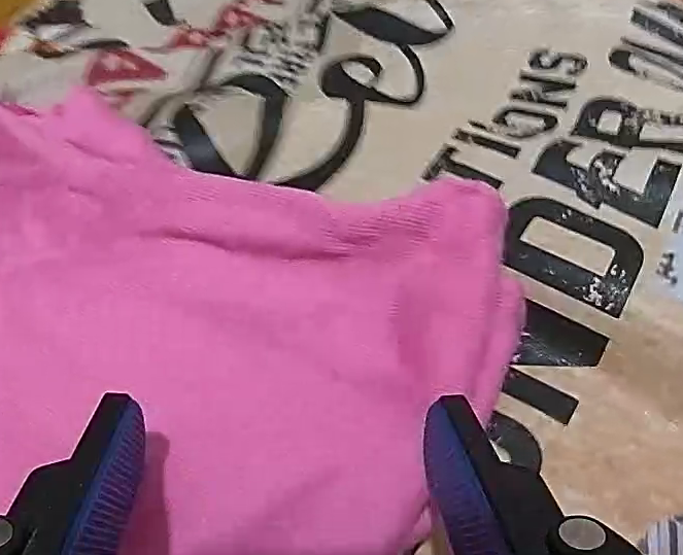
If I'm looking through this camera, how far away is the spot at pixel 214,510, in meters? Number only. -> 0.12
How far away does the spot at pixel 352,250 sit from the point where this was shot, in meters? Number only. -> 0.15
how far away is the spot at pixel 166,335 from the camera in this shot
(Unit: meters) Number only. -> 0.14
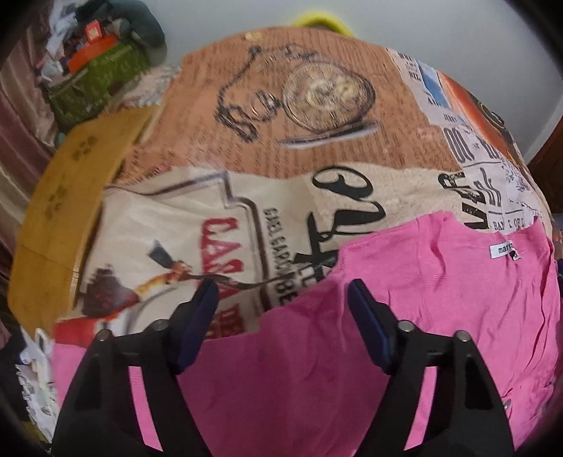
If I'm looking through this camera, how far away is the spot at pixel 320,210, in meters? Number only. -> 0.19
How far away does the spot at pixel 293,135 sit from the point where this was shot, in meters? Number only. -> 0.25
how far away is the spot at pixel 261,76 from the camera in this shot
(Unit: meters) Number only. -> 0.27
